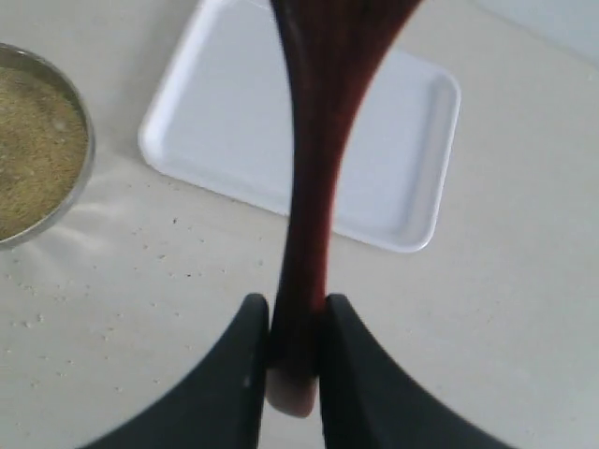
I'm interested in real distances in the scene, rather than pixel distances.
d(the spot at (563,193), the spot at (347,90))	17.4 inches
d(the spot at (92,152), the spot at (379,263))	9.4 inches
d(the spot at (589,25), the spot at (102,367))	21.7 inches
